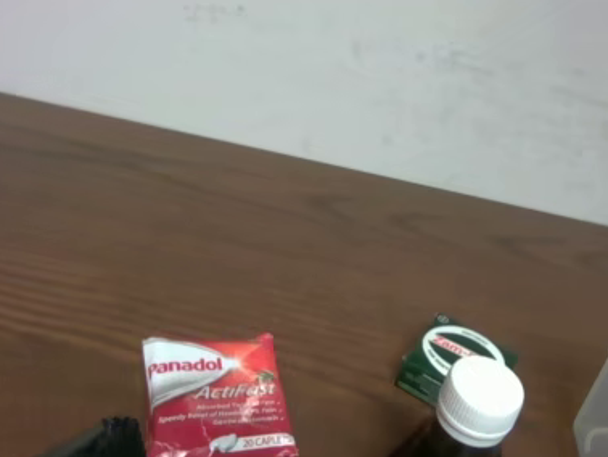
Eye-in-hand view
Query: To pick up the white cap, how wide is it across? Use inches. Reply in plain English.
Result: I'd put it at 1.1 inches.
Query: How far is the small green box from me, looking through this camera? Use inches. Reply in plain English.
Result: 13.7 inches from the camera.
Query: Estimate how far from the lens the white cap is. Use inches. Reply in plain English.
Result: 7.7 inches.
